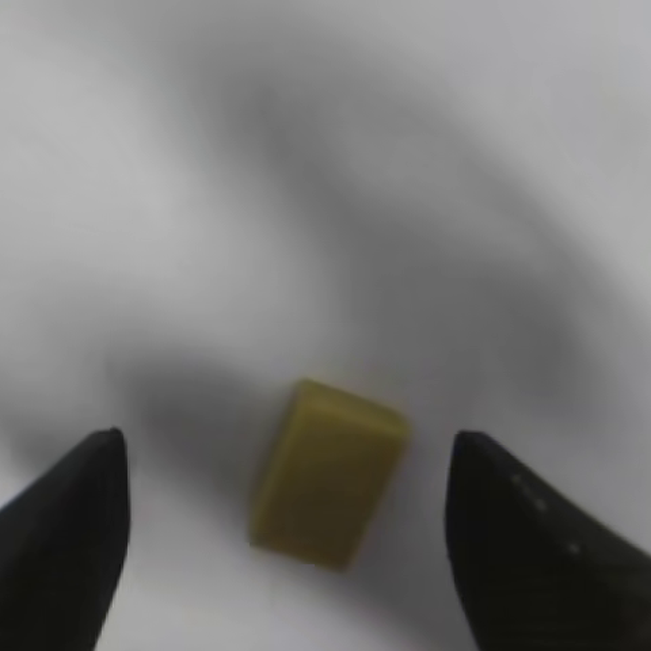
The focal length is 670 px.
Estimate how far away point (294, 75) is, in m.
0.118
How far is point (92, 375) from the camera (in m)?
0.132
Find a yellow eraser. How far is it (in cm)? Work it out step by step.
Location: (326, 469)
Endpoints: (291, 556), (359, 396)
Span in pixels = sqrt((359 - 291)**2 + (556 - 396)**2) = 174 px
True span ~ 3.4 cm
Depth = focal length * true span / span in pixels = 670 * 3.4 / 174 = 13.1 cm
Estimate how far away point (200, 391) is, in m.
0.133
